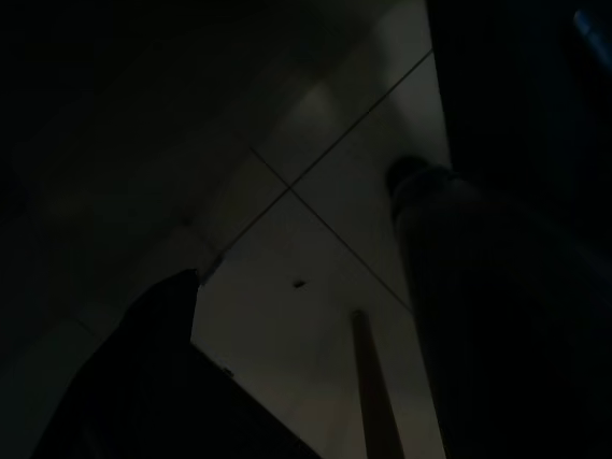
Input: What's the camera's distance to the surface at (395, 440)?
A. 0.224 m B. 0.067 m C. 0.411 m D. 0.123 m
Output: C
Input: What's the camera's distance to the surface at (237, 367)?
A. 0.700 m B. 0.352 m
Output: A
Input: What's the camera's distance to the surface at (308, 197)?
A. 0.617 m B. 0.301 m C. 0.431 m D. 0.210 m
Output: A
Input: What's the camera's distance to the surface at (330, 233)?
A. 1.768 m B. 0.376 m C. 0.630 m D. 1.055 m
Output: C
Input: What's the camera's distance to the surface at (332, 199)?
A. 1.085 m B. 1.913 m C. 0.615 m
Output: C
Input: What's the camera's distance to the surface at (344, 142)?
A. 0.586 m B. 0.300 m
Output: A
